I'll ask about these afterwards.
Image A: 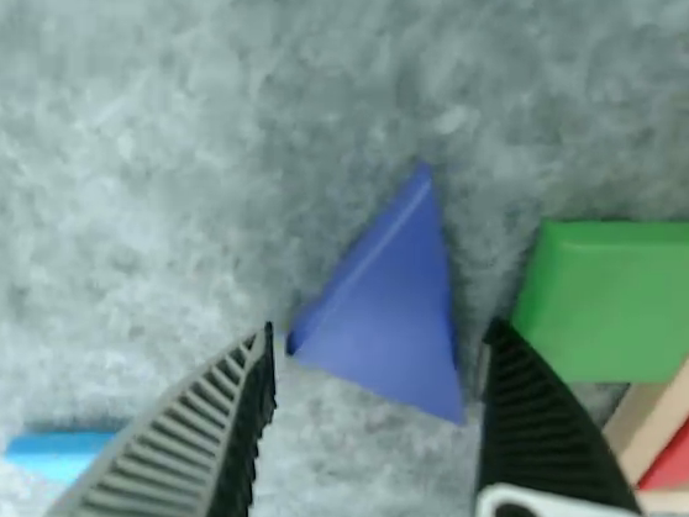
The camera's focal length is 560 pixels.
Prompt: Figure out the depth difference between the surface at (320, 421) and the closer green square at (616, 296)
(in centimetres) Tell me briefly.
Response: 3.5 centimetres farther.

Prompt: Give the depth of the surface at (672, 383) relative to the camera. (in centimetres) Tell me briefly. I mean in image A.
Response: The camera is 12.0 centimetres from the surface at (672, 383).

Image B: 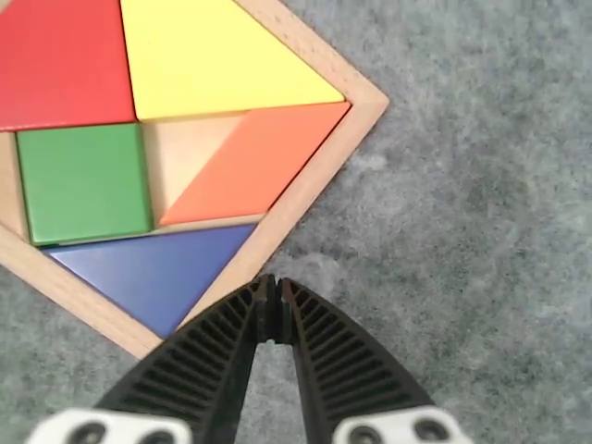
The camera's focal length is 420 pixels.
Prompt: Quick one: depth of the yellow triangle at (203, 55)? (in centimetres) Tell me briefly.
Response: That's 14.1 centimetres.

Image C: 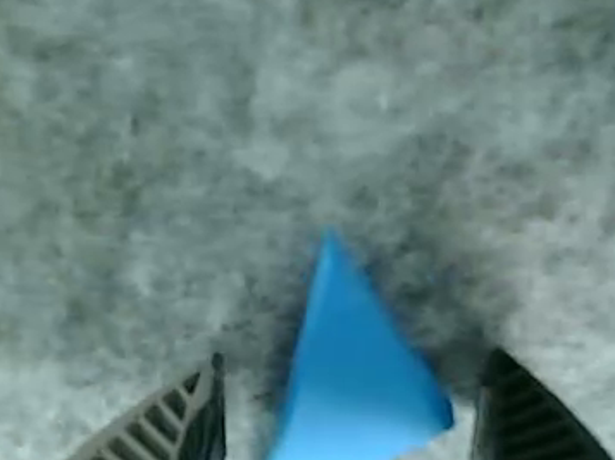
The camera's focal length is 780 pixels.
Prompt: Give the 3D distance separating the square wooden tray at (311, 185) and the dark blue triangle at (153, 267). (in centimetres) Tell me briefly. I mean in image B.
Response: Estimated: 6.1 centimetres.

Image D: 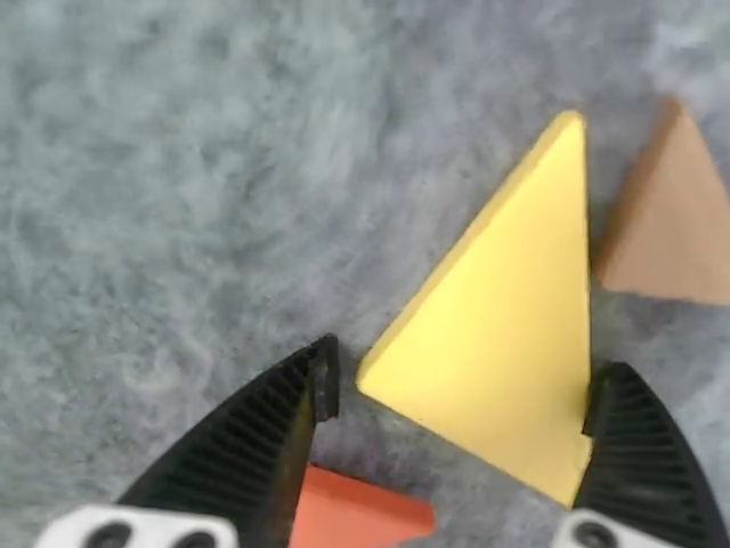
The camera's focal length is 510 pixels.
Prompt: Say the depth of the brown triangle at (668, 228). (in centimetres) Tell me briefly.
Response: That's 9.2 centimetres.

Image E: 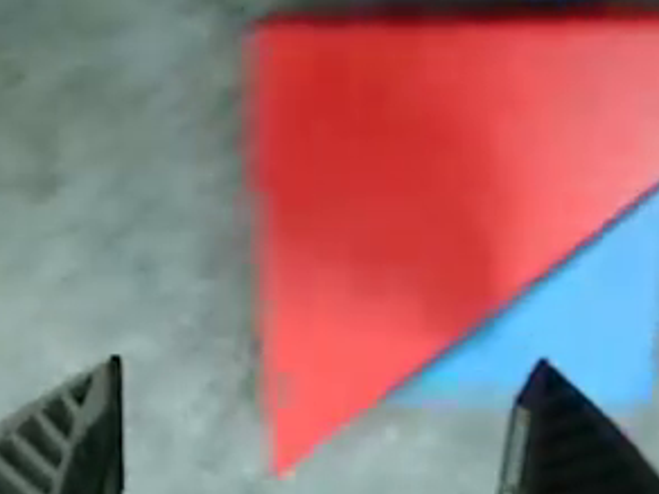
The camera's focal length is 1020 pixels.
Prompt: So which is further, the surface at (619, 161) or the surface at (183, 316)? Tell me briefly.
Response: The more distant is the surface at (183, 316).

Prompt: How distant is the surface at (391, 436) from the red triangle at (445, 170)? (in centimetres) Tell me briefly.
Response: Looks like 5.5 centimetres.

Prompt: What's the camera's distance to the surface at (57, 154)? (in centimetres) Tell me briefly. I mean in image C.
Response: Approximately 10.9 centimetres.

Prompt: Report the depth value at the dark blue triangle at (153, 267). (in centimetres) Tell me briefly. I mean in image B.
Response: Approximately 14.0 centimetres.

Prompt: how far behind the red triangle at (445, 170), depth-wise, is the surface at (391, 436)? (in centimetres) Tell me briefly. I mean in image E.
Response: 3.5 centimetres, approximately.

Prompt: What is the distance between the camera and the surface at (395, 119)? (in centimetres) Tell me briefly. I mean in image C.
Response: Its depth is about 10.6 centimetres.

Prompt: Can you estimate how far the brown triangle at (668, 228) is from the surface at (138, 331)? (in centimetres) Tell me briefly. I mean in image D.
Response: approx 10.9 centimetres

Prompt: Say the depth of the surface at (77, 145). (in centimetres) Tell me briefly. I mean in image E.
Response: Its depth is about 15.7 centimetres.

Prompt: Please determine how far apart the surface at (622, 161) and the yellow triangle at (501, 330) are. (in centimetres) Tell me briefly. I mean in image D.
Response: Around 3.9 centimetres.

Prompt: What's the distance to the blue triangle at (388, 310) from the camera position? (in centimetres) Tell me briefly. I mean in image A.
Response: The depth is 10.7 centimetres.

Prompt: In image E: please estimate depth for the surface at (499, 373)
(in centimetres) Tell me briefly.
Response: About 15.8 centimetres from the camera.

